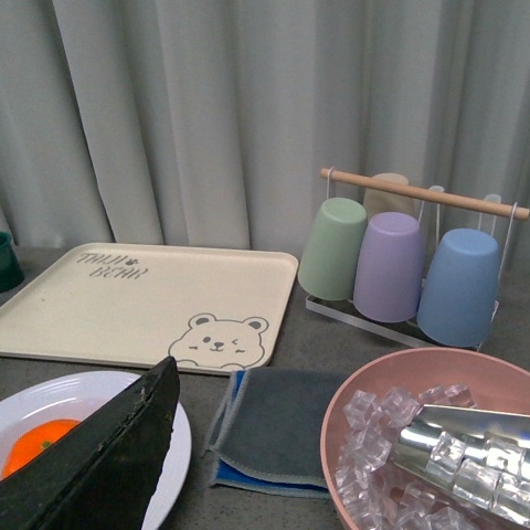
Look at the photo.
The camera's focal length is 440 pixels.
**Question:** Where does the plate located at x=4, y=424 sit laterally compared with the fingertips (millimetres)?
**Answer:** Left: 296 millimetres

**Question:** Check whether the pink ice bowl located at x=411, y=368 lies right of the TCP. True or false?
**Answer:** True

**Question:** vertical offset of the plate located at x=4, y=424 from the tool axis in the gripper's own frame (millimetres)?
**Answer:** Down: 257 millimetres

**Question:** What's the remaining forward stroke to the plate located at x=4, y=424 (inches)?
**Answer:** 8.0 inches

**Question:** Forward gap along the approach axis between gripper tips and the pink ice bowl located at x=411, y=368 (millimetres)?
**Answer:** 213 millimetres

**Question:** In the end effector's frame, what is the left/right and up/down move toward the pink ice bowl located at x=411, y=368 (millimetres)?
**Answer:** Right: 76 millimetres / down: 195 millimetres

